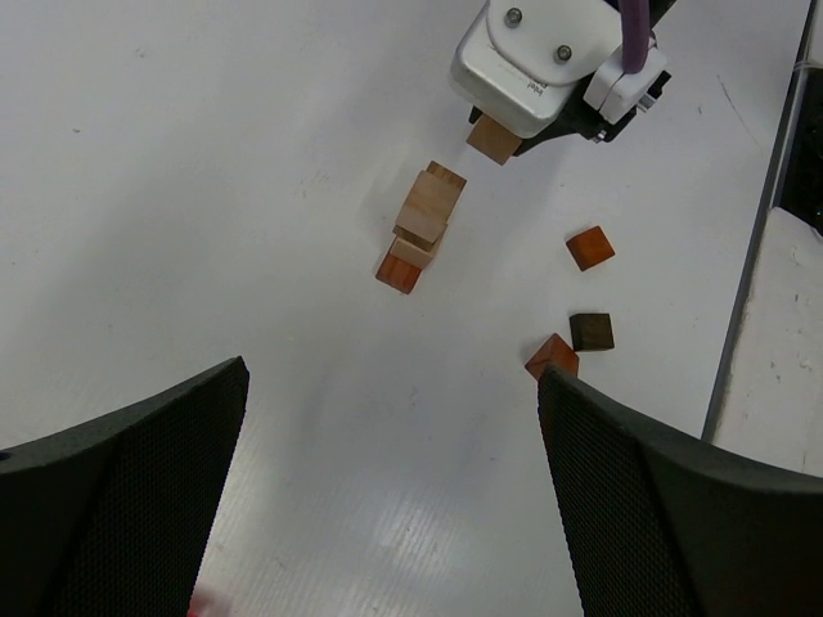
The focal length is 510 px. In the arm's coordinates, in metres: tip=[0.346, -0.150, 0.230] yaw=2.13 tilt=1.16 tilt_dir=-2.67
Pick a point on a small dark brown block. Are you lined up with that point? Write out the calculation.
Small dark brown block: pixel (593, 334)
Where the gripper would land if it went straight down: (342, 416)
Offset right in the picture: about 0.198 m
Offset up in the picture: about 0.070 m
Picture right, in the arm's axes = (cos(yaw), sin(yaw)) = (cos(2.13), sin(2.13)) = (-0.531, 0.848)
Picture up, in the arm's axes = (-sin(yaw), cos(yaw)) = (-0.848, -0.531)
Move = offset right * picture right + offset up * picture up = 0.198 * (-0.531, 0.848) + 0.070 * (-0.848, -0.531) = (-0.164, 0.131) m
Goal = tip + move = (0.346, -0.150) + (-0.164, 0.131) = (0.182, -0.019) m
Length of the move = sqrt((-0.164)^2 + 0.131^2) = 0.210 m
Lined up (within 0.02 m)? 0.210 >= 0.02, so no
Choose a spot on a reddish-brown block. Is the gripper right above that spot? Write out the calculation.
Reddish-brown block: pixel (395, 273)
Where the gripper would land if it went straight down: (342, 416)
Offset right in the picture: about 0.034 m
Offset up in the picture: about 0.107 m
Picture right, in the arm's axes = (cos(yaw), sin(yaw)) = (cos(2.13), sin(2.13)) = (-0.531, 0.848)
Picture up, in the arm's axes = (-sin(yaw), cos(yaw)) = (-0.848, -0.531)
Move = offset right * picture right + offset up * picture up = 0.034 * (-0.531, 0.848) + 0.107 * (-0.848, -0.531) = (-0.109, -0.028) m
Goal = tip + move = (0.346, -0.150) + (-0.109, -0.028) = (0.237, -0.178) m
Length of the move = sqrt((-0.109)^2 + (-0.028)^2) = 0.113 m
Lined up (within 0.02 m)? 0.113 >= 0.02, so no
